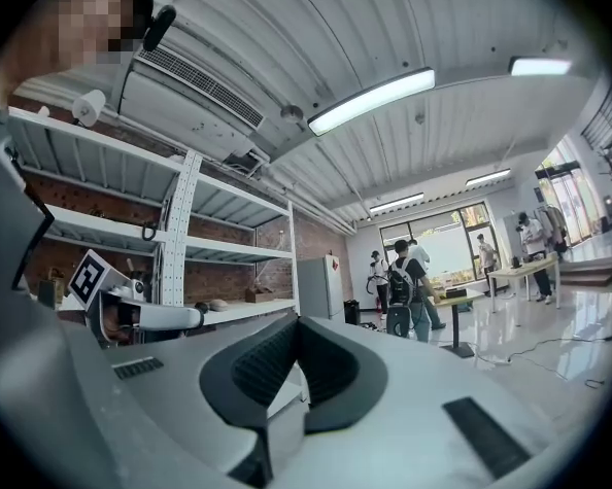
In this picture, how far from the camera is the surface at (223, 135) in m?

1.18 m.

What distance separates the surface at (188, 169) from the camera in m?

0.73 m.

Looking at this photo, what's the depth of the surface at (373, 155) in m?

2.13 m.

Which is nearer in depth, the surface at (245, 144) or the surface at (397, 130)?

The surface at (245, 144).

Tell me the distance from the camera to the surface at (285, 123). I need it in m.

1.50 m.

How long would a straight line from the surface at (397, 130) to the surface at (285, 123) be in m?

1.46 m.

